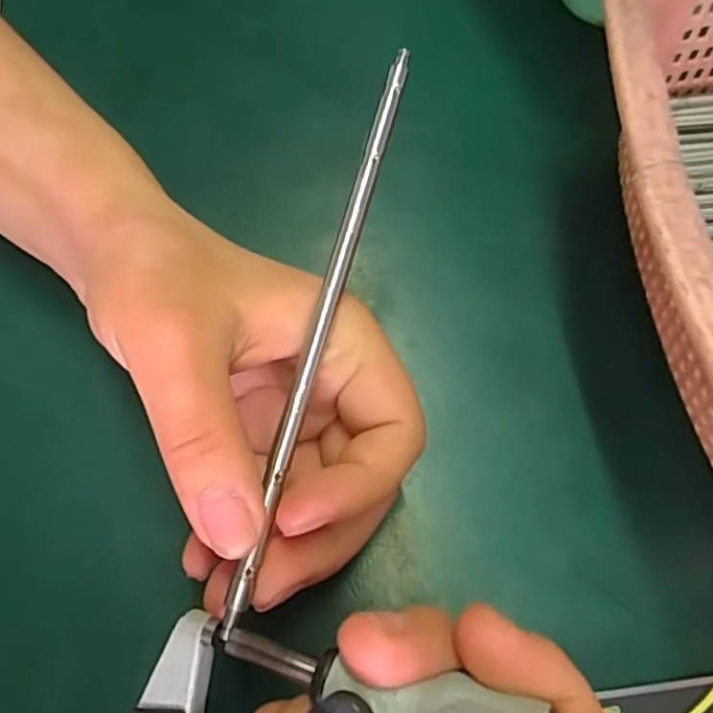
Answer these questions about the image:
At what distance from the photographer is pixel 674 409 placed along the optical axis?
22.1 centimetres

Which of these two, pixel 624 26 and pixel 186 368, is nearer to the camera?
pixel 186 368

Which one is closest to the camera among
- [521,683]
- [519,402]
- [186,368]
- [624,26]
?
[521,683]

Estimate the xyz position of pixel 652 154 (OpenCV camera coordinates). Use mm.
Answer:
(80, -54, 174)

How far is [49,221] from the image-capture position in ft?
0.633

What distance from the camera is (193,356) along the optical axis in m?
0.149

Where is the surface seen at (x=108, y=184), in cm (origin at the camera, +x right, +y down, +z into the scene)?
(-7.1, -4.9, 18.4)

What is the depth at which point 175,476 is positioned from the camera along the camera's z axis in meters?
0.149

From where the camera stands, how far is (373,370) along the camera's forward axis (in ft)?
0.556

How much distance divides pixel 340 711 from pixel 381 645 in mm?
14

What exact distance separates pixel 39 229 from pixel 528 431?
17.4 centimetres

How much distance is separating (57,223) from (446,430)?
142 millimetres

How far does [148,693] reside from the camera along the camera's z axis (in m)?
0.155

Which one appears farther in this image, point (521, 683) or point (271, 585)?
point (271, 585)

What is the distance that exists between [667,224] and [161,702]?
172 mm

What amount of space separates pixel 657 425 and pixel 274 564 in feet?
0.466

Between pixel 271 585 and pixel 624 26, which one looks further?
pixel 624 26

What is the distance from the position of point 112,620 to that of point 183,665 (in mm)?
68

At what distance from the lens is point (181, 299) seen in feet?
0.510

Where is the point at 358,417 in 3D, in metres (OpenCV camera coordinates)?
(0.001, 0.016, 0.169)

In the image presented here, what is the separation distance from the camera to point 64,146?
0.640 feet

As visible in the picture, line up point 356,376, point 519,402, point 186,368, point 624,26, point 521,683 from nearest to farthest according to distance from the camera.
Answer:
point 521,683 → point 186,368 → point 356,376 → point 624,26 → point 519,402

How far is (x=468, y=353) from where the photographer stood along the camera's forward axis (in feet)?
0.787
